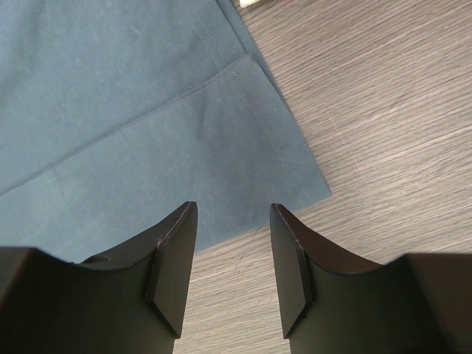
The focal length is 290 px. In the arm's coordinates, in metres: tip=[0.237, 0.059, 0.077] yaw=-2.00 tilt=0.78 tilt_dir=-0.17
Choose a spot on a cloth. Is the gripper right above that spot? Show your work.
Cloth: pixel (140, 110)
Spot straight below the gripper: (254, 190)
Error right in the picture ≈ -0.088 m
Error up in the picture ≈ 0.059 m
Picture right, in the arm's axes = (cos(yaw), sin(yaw)) = (cos(-2.00), sin(-2.00)) = (-0.416, -0.909)
Picture up, in the arm's axes = (-sin(yaw), cos(yaw)) = (0.909, -0.416)
Move = error right · picture right + error up · picture up = -0.088 · (-0.416, -0.909) + 0.059 · (0.909, -0.416) = (0.090, 0.055) m
Target = tip + move = (0.237, 0.059) + (0.090, 0.055) = (0.327, 0.114) m
Length of the move = √(0.090² + 0.055²) = 0.105 m
Lined up (within 0.02 m)? 0.105 ≥ 0.02, so no
